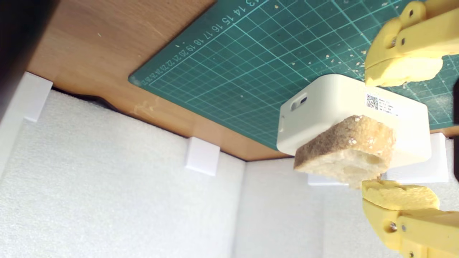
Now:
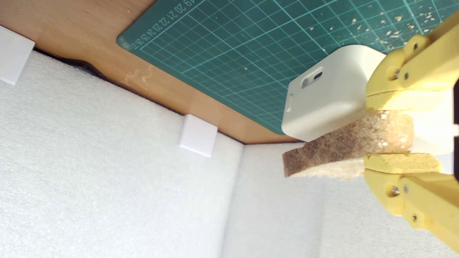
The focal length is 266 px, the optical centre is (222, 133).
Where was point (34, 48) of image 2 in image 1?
[52, 88]
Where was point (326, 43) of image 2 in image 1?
[307, 74]
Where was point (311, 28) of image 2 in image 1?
[293, 63]
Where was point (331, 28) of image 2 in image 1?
[309, 62]
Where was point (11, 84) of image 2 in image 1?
[33, 121]
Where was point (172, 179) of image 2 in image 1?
[180, 198]
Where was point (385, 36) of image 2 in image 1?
[355, 66]
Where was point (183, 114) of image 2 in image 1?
[188, 137]
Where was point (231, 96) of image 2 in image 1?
[231, 119]
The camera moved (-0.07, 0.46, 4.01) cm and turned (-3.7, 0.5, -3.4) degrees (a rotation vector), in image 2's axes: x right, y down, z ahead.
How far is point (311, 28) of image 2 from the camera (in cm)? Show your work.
In image 1: (293, 63)
Lens distortion: small
Without the rotation = (293, 63) rotated by (3.7, -0.5, 3.4) degrees = (296, 49)
Disparity in y = 49 - 28 = 21 px
Pixels from centre = 49 - 133 = -84 px
Depth = (focal length * move down - pixels from centre * move ahead) / disparity = (266 * 0.46 - (-84) * 4.01) / 21 = (122.36 - (-336.84)) / 21 = 459.2 / 21 = 21.9 cm
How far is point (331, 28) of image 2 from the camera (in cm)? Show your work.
In image 1: (309, 62)
Lens distortion: small
Without the rotation = (309, 62) rotated by (3.7, -0.5, 3.4) degrees = (313, 49)
Disparity in y = 49 - 28 = 21 px
Pixels from centre = 49 - 133 = -84 px
Depth = (focal length * move down - pixels from centre * move ahead) / disparity = (266 * 0.46 - (-84) * 4.01) / 21 = (122.36 - (-336.84)) / 21 = 459.2 / 21 = 21.9 cm
